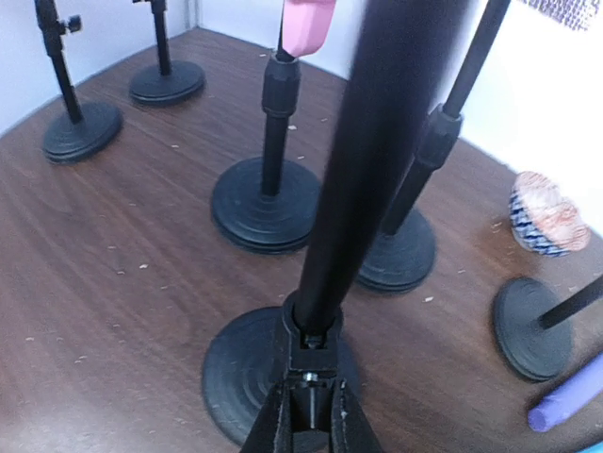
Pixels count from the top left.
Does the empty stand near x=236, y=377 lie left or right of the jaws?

The answer is left.

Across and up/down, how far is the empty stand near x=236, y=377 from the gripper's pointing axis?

Move the gripper 0.049 metres left and 0.087 metres down.

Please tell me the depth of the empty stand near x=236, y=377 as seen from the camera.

About 0.196 metres from the camera.

